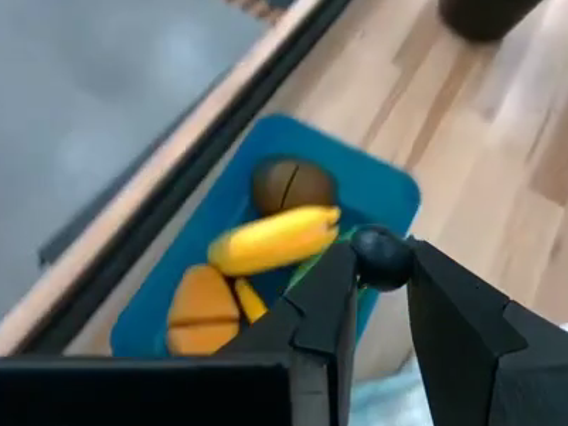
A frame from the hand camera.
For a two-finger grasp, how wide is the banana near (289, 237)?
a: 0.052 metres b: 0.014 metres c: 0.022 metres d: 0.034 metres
d
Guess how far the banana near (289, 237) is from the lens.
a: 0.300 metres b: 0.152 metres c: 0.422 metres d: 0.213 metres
a
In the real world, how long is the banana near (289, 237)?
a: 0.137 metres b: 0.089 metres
b
